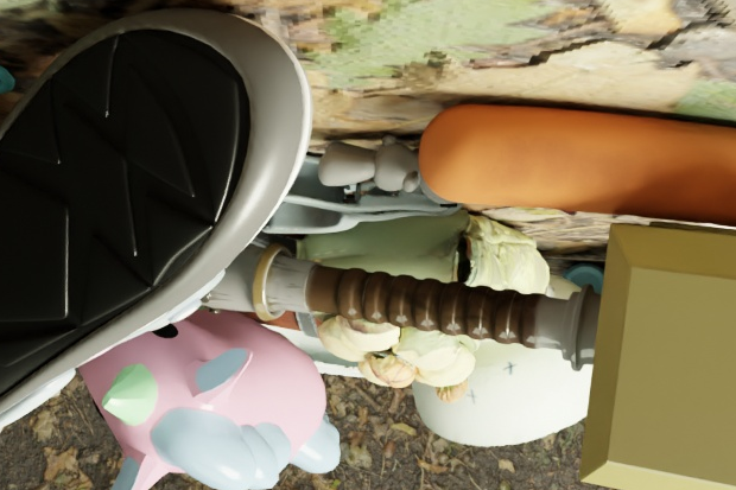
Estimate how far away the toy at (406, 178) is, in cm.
48.0
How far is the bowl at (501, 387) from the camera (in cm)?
78.1
